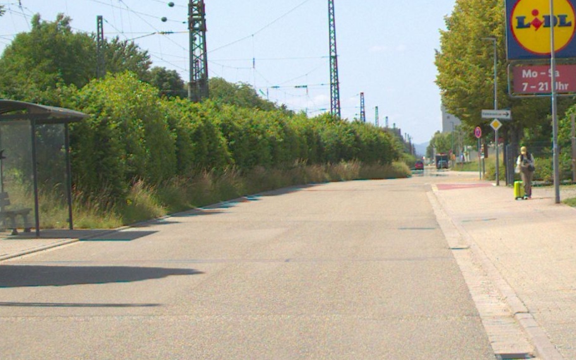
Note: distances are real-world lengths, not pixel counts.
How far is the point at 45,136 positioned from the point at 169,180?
7469mm

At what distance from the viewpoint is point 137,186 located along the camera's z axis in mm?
50865

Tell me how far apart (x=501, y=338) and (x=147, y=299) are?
561 centimetres

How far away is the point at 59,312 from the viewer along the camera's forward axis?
20.2m

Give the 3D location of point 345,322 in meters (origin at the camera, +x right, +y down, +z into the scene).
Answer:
(0.50, 1.24, 18.91)

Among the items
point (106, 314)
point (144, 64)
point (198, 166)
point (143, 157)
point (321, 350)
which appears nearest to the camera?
point (321, 350)

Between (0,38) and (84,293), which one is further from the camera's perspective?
(0,38)

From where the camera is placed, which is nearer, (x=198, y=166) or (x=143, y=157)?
(x=143, y=157)

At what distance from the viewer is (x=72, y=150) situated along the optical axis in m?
47.6

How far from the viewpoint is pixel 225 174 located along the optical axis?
71859 mm

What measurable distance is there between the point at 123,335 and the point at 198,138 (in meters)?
48.5

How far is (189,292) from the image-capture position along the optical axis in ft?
75.1

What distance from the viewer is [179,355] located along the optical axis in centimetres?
1592

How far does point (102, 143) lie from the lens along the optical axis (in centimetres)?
4800

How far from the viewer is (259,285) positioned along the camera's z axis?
2399 cm

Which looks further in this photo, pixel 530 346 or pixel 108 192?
pixel 108 192

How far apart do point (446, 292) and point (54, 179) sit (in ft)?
85.3

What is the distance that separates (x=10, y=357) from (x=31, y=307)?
495 centimetres

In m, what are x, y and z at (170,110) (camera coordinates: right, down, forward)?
(-3.14, -1.86, 58.46)

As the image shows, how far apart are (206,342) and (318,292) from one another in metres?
5.83

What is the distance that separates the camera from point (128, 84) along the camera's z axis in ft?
189

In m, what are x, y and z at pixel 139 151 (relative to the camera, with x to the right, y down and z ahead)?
(-3.47, -0.65, 50.97)

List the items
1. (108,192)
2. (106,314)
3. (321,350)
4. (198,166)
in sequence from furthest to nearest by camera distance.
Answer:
(198,166) > (108,192) > (106,314) > (321,350)
